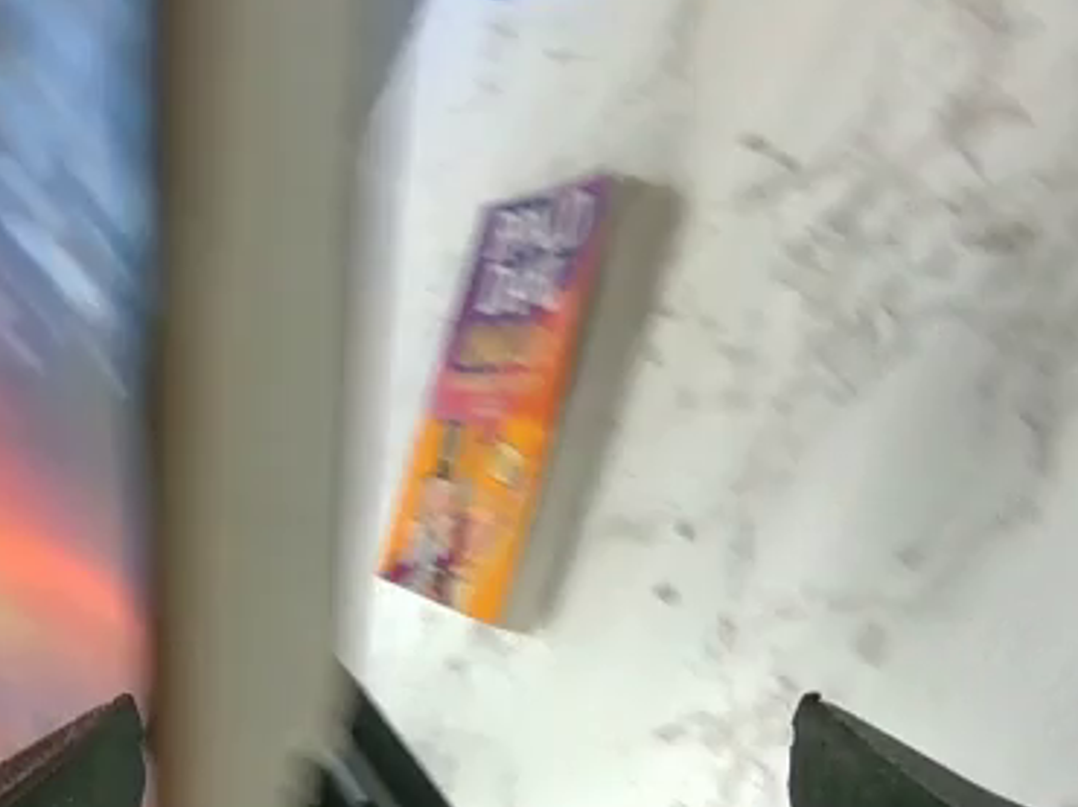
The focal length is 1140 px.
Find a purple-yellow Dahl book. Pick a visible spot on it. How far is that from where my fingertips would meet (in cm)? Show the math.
Where the fingertips would meet: pixel (463, 733), depth ≈ 14.9 cm
Purple-yellow Dahl book: pixel (508, 397), depth ≈ 51.1 cm
Ahead = object depth - fingertip depth = 51.1 - 14.9 = 36.2 cm
Right of the fingertips ≈ 1.5 cm
Down from the fingertips ≈ -10.0 cm
Distance = √(ahead² + right² + down²) = √(36.2² + 1.5² + (-10.0)²) = 37.6 cm
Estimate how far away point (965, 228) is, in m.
0.37
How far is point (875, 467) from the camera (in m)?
0.38
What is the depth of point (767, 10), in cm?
46.5
